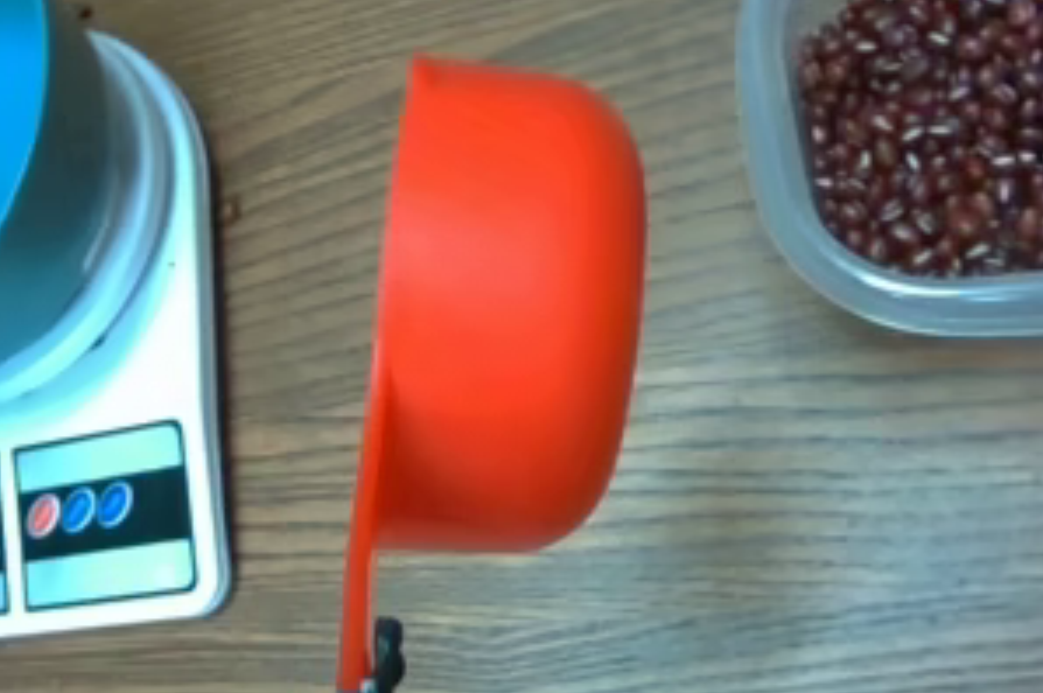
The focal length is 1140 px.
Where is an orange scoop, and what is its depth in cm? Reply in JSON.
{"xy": [519, 187], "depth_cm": 11.7}
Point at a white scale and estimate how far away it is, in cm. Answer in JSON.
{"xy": [29, 481], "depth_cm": 38.4}
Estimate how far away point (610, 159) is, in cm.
12.2
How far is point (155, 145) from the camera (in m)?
0.376
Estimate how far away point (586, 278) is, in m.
0.117
